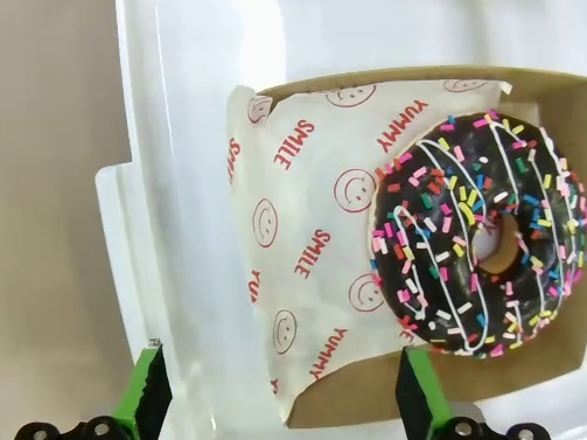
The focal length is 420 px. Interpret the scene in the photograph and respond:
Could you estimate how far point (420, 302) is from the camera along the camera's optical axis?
0.145 m

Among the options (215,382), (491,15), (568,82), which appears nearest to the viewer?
(568,82)

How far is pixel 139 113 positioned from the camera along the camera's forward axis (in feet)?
0.511

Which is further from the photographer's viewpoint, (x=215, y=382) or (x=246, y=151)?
(x=215, y=382)

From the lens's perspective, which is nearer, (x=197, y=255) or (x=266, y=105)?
(x=266, y=105)

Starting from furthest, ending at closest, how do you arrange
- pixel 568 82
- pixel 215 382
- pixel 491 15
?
pixel 215 382, pixel 491 15, pixel 568 82

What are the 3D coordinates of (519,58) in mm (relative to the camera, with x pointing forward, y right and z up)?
(164, 103, 73)

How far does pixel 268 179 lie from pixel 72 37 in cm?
11.6

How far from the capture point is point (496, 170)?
0.450ft

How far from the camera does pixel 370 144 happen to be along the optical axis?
0.166 metres

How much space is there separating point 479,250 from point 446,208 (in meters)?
0.036

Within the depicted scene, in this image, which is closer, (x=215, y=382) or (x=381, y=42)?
(x=381, y=42)

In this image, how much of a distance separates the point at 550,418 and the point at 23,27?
354 millimetres

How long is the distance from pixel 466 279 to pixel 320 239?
61mm

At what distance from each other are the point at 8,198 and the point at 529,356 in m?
0.266

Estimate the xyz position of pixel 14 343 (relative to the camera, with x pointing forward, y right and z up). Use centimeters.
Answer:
(19.8, -15.9, -7.0)

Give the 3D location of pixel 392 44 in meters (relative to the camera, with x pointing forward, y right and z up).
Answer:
(0.163, 0.042, 0.072)

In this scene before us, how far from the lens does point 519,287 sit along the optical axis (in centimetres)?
14.5

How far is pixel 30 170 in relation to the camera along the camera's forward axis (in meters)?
0.179

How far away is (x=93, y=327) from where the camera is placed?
19.5 centimetres

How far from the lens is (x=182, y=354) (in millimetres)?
177

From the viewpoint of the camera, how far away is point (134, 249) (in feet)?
0.525
